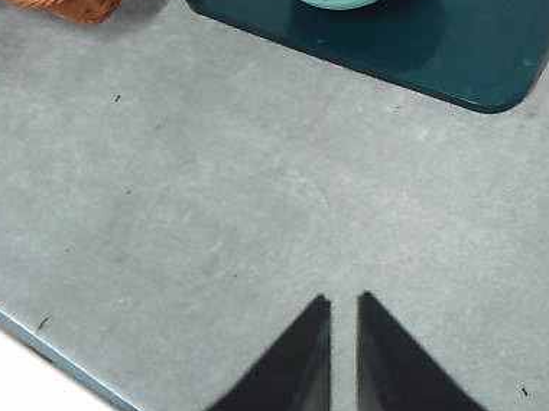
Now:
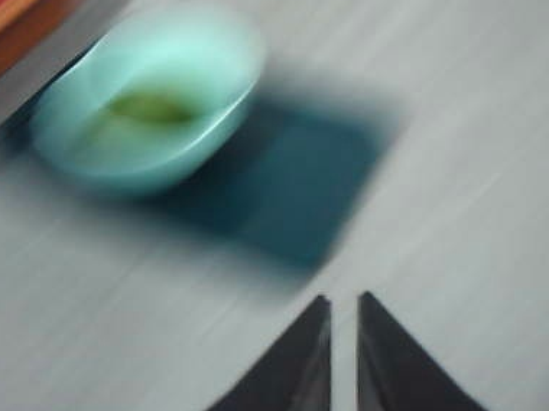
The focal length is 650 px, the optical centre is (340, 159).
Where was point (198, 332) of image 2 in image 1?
[394, 165]
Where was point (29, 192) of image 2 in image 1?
[227, 32]
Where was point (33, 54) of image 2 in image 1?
out of view
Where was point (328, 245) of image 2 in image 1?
[525, 79]
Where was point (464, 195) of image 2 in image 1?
out of view
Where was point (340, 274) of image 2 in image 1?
[538, 109]
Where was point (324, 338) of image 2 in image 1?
on the gripper
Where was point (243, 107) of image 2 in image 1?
out of view
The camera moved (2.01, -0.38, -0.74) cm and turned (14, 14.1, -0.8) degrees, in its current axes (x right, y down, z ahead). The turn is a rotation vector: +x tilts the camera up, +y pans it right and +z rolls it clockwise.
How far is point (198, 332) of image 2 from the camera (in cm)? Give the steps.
In image 1: (394, 165)
Lens distortion: small
With the camera's turn undone = (394, 165) rotated by (-14, -14.1, 0.8) degrees = (230, 329)
Shift in x = 230 − 198 = 32 px
Pixels from centre = 230 − 340 = -110 px
Depth = (focal length × move right − pixels from centre × move ahead) ÷ shift = (650 × 2.01 − (-110) × (-0.74)) ÷ 32 = (1306.5 − 81.4) ÷ 32 = 1225.1 ÷ 32 = 38.3 cm
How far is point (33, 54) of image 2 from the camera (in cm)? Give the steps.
In image 1: out of view, so can't triangulate
Depth ≈ 54.7 cm
